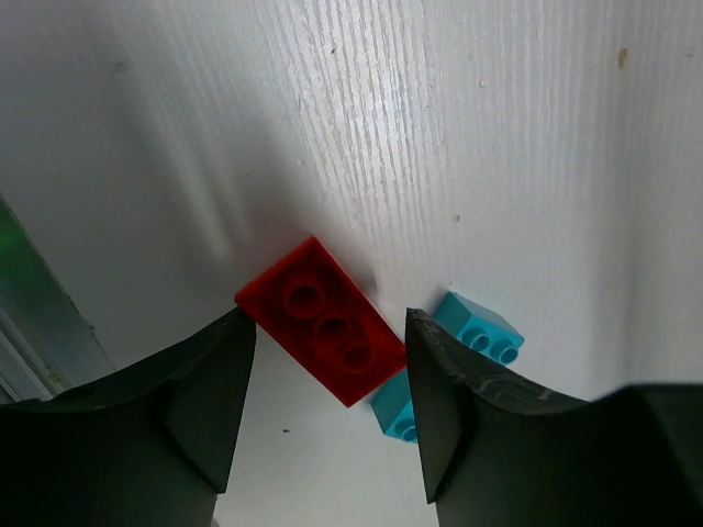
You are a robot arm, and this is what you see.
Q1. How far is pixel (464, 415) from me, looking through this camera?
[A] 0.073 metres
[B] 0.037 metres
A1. A

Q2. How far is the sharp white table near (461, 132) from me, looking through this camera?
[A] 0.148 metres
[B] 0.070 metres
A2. A

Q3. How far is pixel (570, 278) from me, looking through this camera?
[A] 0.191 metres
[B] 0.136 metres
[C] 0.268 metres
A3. A

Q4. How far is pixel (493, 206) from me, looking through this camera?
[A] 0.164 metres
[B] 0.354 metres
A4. A

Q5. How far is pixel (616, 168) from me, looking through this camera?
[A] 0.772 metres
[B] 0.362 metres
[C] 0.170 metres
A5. C

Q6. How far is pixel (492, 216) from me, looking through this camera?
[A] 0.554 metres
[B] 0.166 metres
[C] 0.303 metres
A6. B

